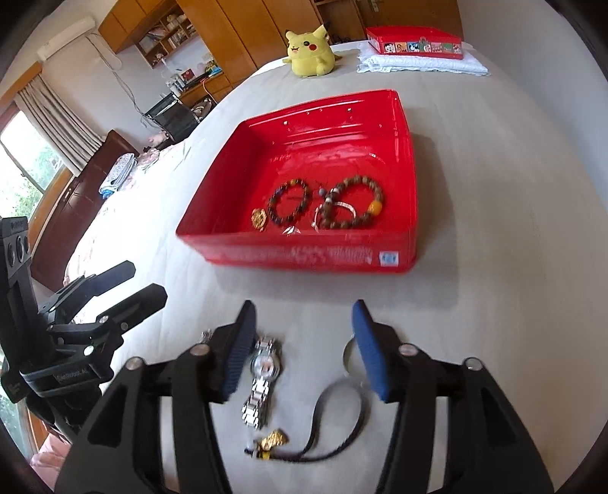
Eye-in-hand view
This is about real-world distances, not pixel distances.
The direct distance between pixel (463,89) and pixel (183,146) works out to 74.1 centimetres.
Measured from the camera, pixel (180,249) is 32.8 centimetres away.
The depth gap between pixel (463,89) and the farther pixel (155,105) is 130.8 centimetres.
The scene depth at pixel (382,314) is 18.4 centimetres.
